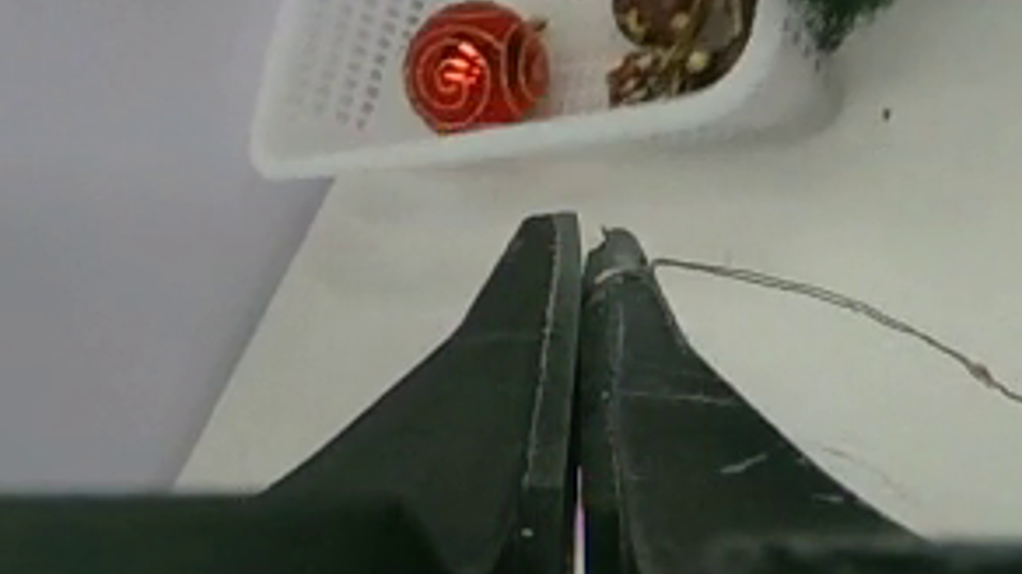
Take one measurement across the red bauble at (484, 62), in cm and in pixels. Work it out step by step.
Physical span: about 7.7 cm
Edges: (403, 75), (545, 53)
Span in pixels = sqrt((545 - 403)^2 + (75 - 53)^2) = 144 px
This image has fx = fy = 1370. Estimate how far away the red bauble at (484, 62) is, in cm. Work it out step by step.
Depth = focal length * physical span / span in pixels = 1370 * 7.7 / 144 = 73.3 cm
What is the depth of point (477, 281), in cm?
74.0
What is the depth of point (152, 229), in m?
0.813
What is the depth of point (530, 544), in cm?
7.0
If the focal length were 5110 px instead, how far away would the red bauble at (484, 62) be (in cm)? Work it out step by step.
Depth = focal length * physical span / span in pixels = 5110 * 7.7 / 144 = 273.2 cm
